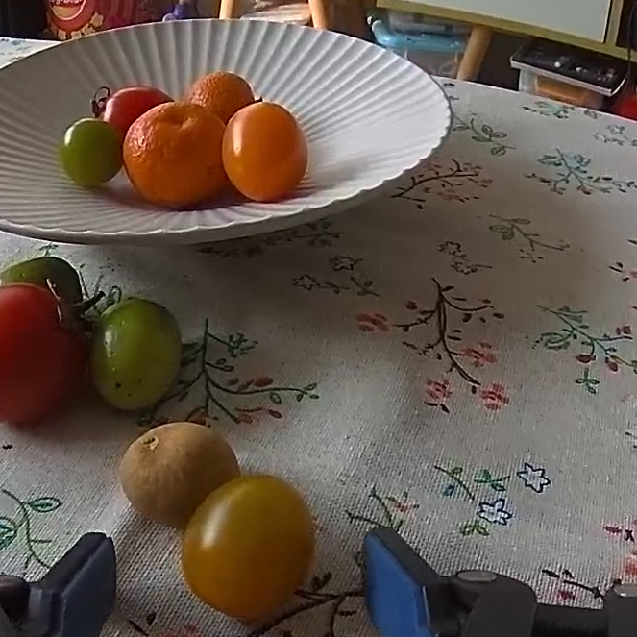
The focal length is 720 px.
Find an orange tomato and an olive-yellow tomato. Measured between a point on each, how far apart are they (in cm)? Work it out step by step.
Orange tomato: pixel (265, 143), depth ≈ 24.0 cm
Olive-yellow tomato: pixel (249, 542), depth ≈ 14.6 cm
Gap across the image ≈ 11.6 cm
Depth gap = 24.0 − 14.6 = 9.4 cm
Total distance = √(gap across the image² + depth gap²) = √(11.6² + 9.4²) = 14.9 cm
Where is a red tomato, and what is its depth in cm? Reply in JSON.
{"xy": [13, 359], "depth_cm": 18.7}
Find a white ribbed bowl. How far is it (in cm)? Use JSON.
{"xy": [372, 116], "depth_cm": 28.1}
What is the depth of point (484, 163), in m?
0.313
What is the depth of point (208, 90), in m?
0.283
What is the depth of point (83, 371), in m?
0.204
